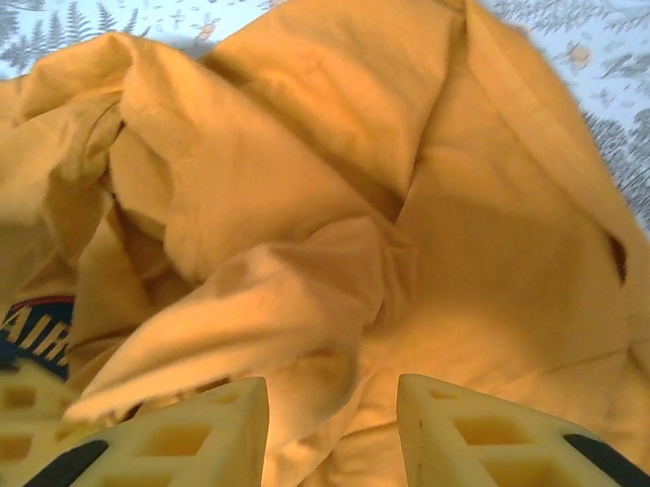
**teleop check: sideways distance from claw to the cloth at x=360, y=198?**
Right: 0.019 m

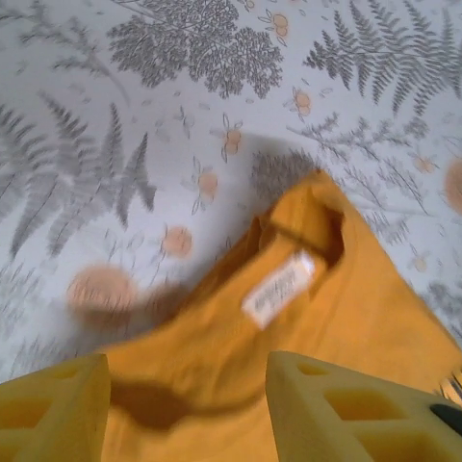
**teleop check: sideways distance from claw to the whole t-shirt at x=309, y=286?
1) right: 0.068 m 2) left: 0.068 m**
1

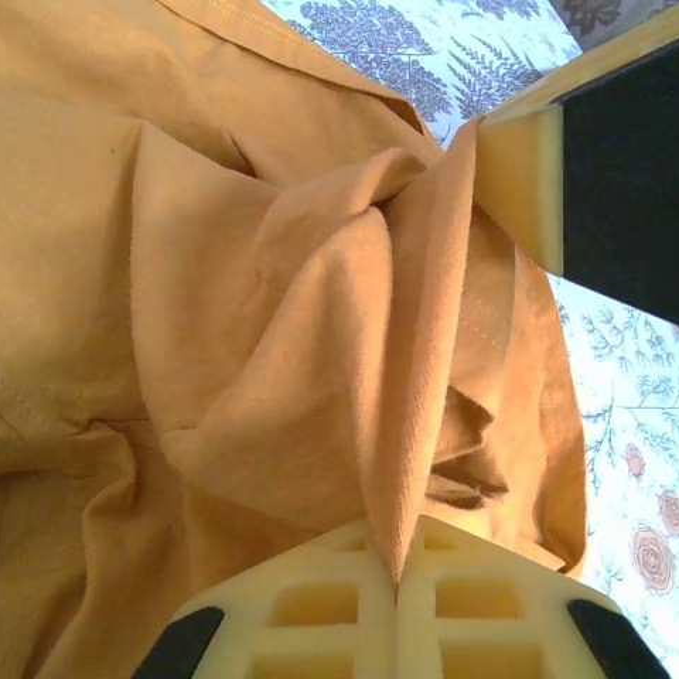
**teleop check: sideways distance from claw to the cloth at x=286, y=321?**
Left: 0.020 m

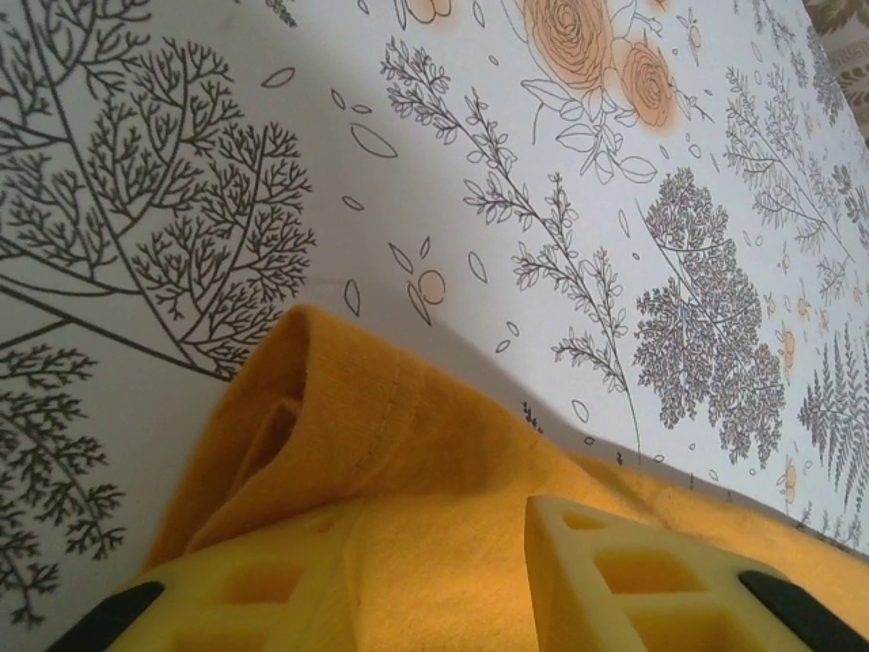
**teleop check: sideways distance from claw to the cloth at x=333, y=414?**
Left: 0.019 m

